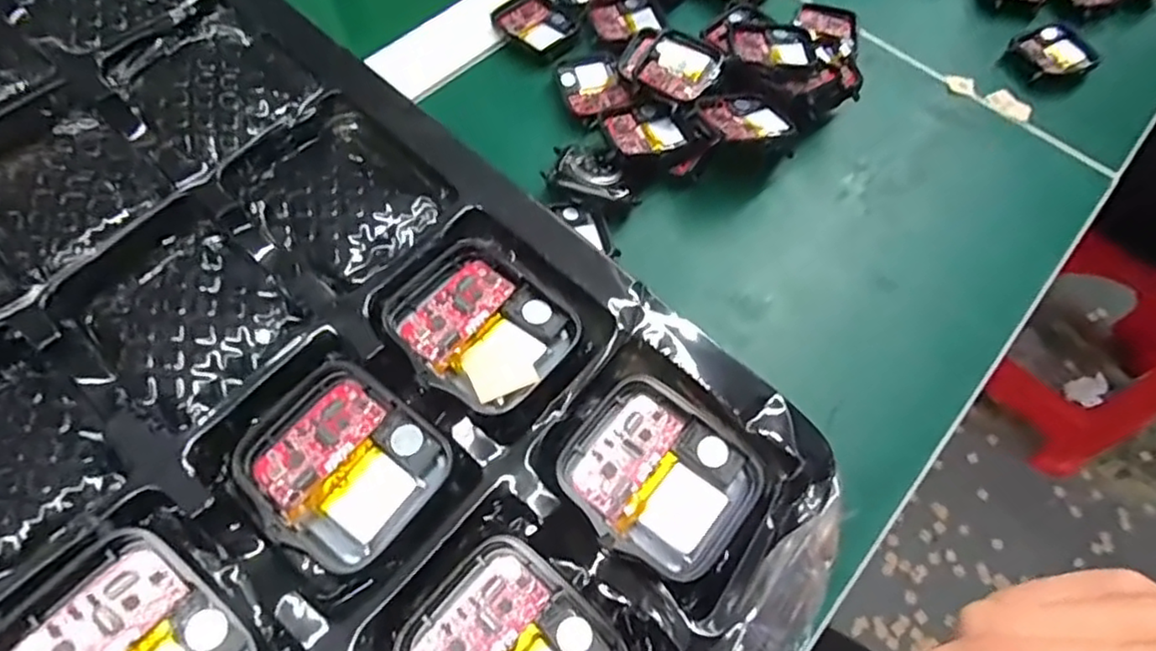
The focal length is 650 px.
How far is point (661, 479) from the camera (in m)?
0.151
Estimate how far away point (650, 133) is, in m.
0.313
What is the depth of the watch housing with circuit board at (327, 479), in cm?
15.0
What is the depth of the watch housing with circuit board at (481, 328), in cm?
16.5
